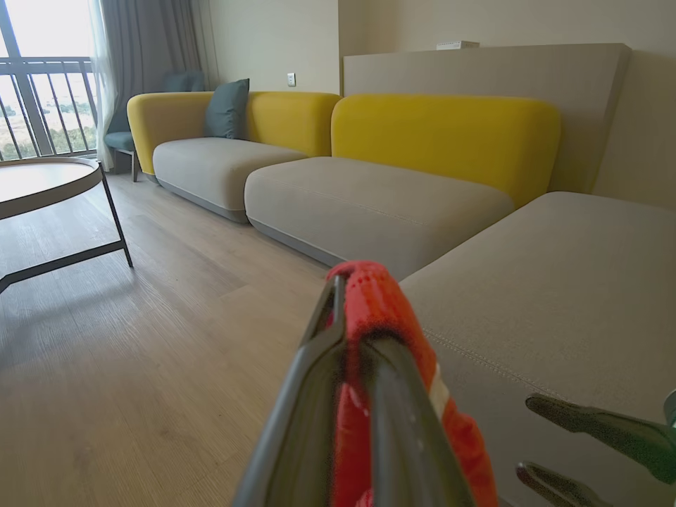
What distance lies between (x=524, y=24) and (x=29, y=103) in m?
3.542

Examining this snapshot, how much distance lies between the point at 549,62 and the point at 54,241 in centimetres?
239.1

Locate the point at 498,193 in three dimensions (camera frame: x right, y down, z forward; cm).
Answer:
(58.3, -21.7, 120.6)

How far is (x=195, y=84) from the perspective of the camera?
3.008 m

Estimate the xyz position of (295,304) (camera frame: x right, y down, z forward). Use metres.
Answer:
(-0.150, 0.179, 1.239)

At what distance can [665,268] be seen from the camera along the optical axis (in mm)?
647

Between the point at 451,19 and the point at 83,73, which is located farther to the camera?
the point at 83,73

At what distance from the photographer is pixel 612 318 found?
51.8 centimetres

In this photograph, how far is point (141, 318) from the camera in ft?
3.954

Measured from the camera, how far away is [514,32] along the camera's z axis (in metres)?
1.646

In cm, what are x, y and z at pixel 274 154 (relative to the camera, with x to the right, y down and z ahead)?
(-34.5, -54.5, 190.3)

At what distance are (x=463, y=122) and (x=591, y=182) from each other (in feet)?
1.968

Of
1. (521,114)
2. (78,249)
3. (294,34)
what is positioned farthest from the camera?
(294,34)

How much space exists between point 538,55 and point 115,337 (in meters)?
1.871

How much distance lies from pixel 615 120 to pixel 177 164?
7.532 feet

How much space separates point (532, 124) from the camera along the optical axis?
46.31 inches

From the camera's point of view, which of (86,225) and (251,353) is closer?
(251,353)

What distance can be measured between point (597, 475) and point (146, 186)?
2894mm

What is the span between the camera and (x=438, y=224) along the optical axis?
3.227 ft

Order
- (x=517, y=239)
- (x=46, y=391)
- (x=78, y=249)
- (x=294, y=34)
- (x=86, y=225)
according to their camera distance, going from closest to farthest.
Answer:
(x=517, y=239), (x=46, y=391), (x=78, y=249), (x=86, y=225), (x=294, y=34)

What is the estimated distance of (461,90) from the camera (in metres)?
1.595

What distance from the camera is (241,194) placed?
1803 millimetres

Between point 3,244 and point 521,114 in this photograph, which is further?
point 3,244
